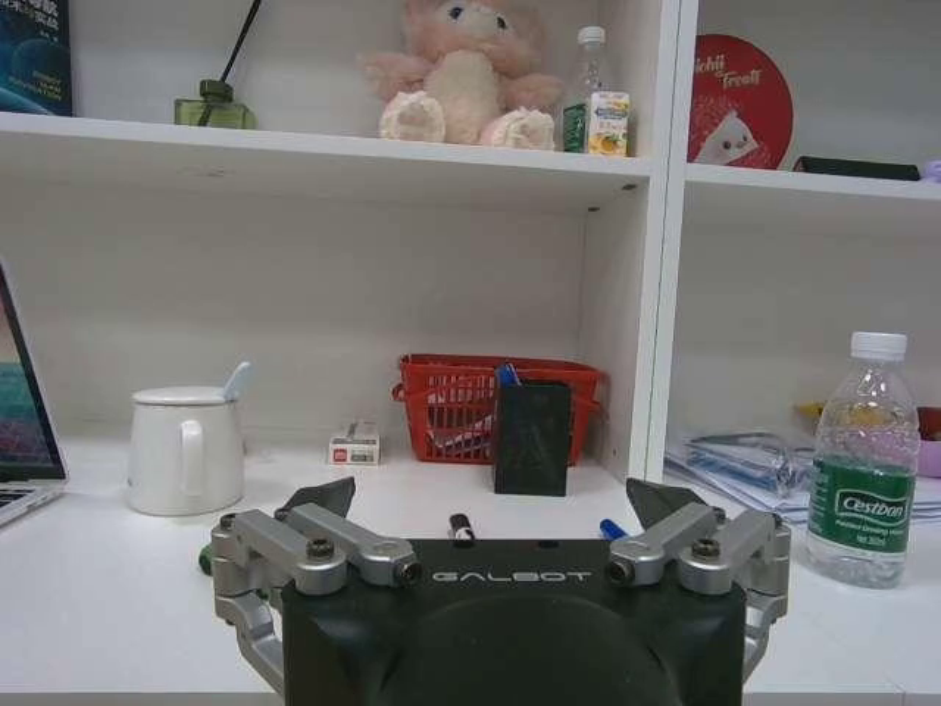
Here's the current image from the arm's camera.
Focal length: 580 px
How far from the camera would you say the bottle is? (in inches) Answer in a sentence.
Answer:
That's 15.1 inches.
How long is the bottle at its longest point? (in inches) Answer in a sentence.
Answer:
It's about 6.8 inches long.
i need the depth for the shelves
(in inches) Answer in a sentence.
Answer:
Its depth is about 21.5 inches.
